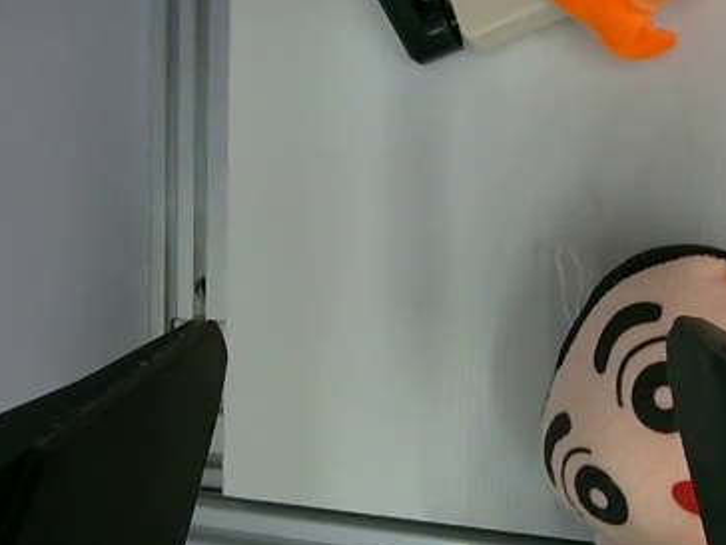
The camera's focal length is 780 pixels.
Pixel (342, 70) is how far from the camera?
0.368 m
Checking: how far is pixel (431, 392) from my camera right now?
0.359 m
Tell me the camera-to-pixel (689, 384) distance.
0.132 m
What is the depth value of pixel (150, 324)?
0.443 m
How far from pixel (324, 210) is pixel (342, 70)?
0.067 m
